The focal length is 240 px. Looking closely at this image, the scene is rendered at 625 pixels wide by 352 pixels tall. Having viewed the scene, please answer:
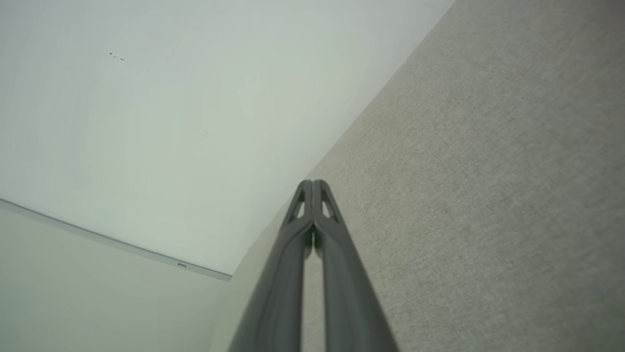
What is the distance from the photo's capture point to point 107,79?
526 mm

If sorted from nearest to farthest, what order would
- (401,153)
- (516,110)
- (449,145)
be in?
(516,110), (449,145), (401,153)

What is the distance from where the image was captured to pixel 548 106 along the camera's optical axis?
0.152 metres

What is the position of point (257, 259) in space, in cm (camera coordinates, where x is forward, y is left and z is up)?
(58.6, 13.2, -21.0)

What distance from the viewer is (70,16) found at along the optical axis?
17.73 inches

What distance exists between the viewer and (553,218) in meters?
0.128

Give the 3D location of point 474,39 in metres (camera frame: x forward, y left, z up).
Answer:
(0.240, -0.169, 0.138)

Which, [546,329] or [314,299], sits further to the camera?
[314,299]

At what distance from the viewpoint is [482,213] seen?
161 mm

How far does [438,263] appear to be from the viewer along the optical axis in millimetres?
174

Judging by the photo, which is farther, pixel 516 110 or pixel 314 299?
pixel 314 299

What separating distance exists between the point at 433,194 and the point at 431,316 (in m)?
0.092

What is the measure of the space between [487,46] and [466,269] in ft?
0.675

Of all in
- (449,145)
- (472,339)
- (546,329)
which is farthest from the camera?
(449,145)

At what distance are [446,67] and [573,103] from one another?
0.143 metres

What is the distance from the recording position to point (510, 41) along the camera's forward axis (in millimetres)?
199

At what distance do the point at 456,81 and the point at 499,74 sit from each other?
4.5 cm

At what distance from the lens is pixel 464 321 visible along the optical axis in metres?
0.146

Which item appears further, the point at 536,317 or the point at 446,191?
the point at 446,191

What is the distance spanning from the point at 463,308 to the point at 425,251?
0.046m

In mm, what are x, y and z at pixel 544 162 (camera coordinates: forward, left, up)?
(142, -144, 7)

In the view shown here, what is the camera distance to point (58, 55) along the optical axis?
490 mm

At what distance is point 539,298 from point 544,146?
0.091m
